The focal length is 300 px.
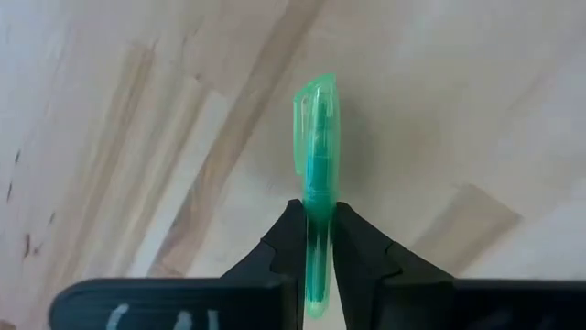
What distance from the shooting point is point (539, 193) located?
0.378ft

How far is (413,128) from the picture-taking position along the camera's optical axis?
0.107 metres

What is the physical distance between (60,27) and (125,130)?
0.038 metres

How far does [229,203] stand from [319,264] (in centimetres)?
4.3

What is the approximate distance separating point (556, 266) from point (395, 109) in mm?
103

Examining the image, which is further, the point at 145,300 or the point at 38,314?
the point at 38,314

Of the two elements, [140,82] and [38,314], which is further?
[38,314]

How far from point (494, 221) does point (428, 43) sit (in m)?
0.077

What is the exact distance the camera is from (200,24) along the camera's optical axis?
96mm

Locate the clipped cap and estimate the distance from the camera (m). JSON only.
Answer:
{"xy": [313, 105], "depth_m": 0.097}

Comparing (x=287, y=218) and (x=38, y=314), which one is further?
(x=38, y=314)

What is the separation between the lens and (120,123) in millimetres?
109

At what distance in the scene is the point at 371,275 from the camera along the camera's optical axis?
0.217ft

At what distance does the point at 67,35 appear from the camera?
0.322ft

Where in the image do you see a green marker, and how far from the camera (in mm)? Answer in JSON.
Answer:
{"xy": [318, 148], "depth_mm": 97}

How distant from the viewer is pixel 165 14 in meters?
0.095

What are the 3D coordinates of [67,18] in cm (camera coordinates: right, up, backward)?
(-7.5, 4.9, -9.6)

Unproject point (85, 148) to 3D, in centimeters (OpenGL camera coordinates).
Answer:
(-8.0, 0.8, -11.2)

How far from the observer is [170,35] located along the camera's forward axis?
0.098 meters
